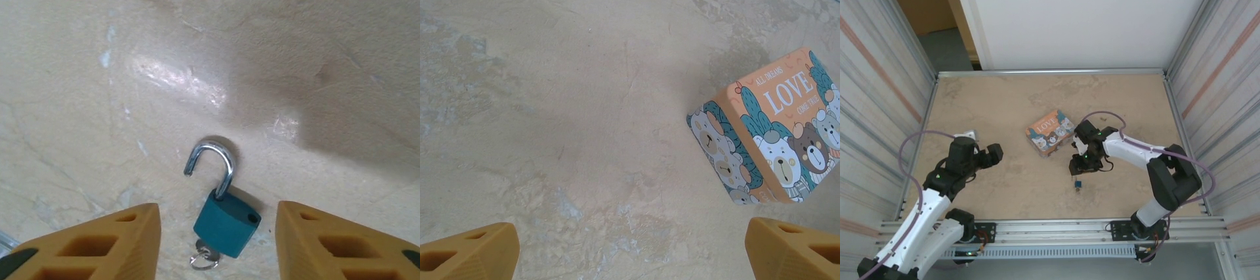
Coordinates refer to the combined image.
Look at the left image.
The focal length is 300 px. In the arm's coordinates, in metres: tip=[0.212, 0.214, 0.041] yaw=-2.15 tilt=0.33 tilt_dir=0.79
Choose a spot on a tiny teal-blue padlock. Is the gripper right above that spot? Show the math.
Tiny teal-blue padlock: at (226, 220)
Going straight down, the gripper lands at: (245, 160)
Offset right in the picture ≈ -0.005 m
Offset up in the picture ≈ -0.025 m
Picture right, in the arm's axes = (cos(yaw), sin(yaw)) = (cos(-2.15), sin(-2.15)) = (-0.547, -0.837)
Picture up, in the arm's axes = (-sin(yaw), cos(yaw)) = (0.837, -0.547)
Move = offset right * picture right + offset up * picture up = -0.005 * (-0.547, -0.837) + (-0.025) * (0.837, -0.547) = (-0.018, 0.018) m
Goal = tip + move = (0.212, 0.214) + (-0.018, 0.018) = (0.194, 0.232) m
Distance to move = sqrt((-0.018)^2 + 0.018^2) = 0.025 m
Lined up (within 0.02 m)? 0.025 >= 0.02, so no
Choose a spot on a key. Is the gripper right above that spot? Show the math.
Key: at (204, 252)
Going straight down, the gripper lands at: (245, 160)
Offset right in the picture ≈ -0.021 m
Offset up in the picture ≈ -0.061 m
Picture right, in the arm's axes = (cos(yaw), sin(yaw)) = (cos(-2.15), sin(-2.15)) = (-0.547, -0.837)
Picture up, in the arm's axes = (-sin(yaw), cos(yaw)) = (0.837, -0.547)
Move = offset right * picture right + offset up * picture up = -0.021 * (-0.547, -0.837) + (-0.061) * (0.837, -0.547) = (-0.040, 0.051) m
Goal = tip + move = (0.212, 0.214) + (-0.040, 0.051) = (0.172, 0.265) m
Distance to move = sqrt((-0.040)^2 + 0.051^2) = 0.065 m
Lined up (within 0.02 m)? 0.065 >= 0.02, so no
